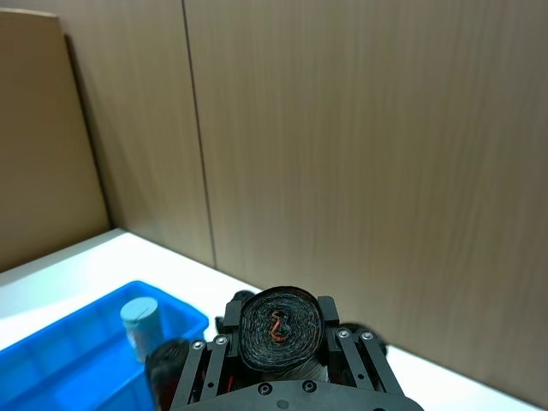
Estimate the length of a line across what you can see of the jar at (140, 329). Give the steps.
Physical span ≈ 4.5 cm
Opposite edges: (127, 334), (160, 322)
Span in pixels = √((160 - 127)² + (334 - 322)²) = 35 px
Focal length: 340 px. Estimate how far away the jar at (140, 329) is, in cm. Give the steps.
Depth = focal length × physical span / span in pixels = 340 × 4.5 / 35 = 43.7 cm
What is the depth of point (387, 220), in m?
0.433
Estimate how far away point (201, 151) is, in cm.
60.8
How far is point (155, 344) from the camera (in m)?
0.465
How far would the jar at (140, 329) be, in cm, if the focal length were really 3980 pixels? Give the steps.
Depth = focal length × physical span / span in pixels = 3980 × 4.5 / 35 = 511.7 cm
